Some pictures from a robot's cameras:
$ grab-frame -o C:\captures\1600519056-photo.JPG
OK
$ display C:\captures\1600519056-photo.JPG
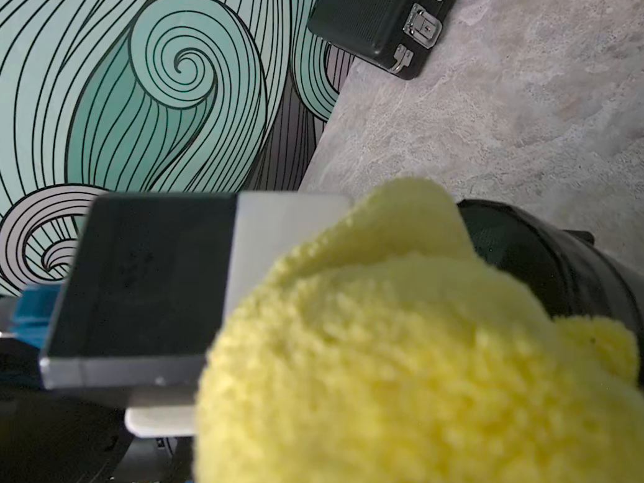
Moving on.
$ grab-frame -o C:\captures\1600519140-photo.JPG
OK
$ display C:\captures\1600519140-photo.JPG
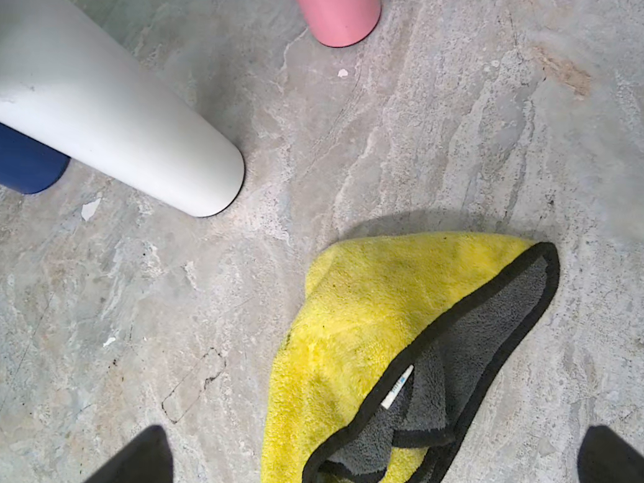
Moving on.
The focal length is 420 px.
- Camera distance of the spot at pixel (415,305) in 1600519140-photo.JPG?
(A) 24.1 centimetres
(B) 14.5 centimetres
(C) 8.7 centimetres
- A
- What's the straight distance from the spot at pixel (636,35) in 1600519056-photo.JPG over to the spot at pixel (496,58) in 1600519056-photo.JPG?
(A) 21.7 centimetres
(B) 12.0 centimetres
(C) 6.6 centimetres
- B
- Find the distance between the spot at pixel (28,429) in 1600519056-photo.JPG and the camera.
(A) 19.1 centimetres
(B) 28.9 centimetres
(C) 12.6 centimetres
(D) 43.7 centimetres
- C
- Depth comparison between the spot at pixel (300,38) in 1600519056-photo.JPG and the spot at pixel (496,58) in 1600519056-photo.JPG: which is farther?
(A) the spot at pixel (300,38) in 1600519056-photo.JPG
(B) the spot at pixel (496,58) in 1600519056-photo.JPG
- A
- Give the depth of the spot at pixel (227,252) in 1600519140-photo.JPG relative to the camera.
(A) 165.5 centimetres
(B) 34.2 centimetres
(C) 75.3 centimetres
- B
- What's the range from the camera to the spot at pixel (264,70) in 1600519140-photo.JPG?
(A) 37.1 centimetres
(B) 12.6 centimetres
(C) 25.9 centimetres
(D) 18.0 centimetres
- A
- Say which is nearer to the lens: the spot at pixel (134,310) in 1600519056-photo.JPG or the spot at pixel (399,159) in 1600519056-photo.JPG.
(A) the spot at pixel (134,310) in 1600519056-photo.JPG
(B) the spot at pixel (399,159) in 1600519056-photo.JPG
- A
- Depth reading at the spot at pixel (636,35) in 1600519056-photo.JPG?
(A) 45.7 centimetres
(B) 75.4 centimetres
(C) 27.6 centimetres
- C
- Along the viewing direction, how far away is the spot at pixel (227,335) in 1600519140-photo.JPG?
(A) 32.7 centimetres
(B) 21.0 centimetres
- A
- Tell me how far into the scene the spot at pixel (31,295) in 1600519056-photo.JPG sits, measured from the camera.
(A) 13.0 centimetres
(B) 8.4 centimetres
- B
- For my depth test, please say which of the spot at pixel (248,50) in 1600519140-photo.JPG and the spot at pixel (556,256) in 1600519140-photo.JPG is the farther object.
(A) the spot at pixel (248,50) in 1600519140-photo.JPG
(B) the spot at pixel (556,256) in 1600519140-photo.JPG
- A
